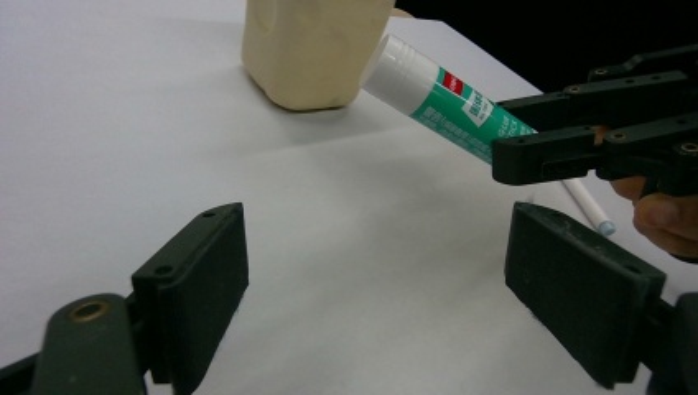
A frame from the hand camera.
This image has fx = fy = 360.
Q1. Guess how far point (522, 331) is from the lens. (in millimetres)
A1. The depth is 205 mm.

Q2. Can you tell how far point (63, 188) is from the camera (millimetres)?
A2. 172 mm from the camera.

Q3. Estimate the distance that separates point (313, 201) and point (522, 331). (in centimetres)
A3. Somewhere around 14.4 cm.

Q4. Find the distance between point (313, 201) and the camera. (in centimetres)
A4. 22.2 cm from the camera.

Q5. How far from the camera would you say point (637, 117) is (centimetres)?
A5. Looks like 17.8 cm.

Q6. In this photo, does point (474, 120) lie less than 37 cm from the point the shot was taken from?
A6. yes

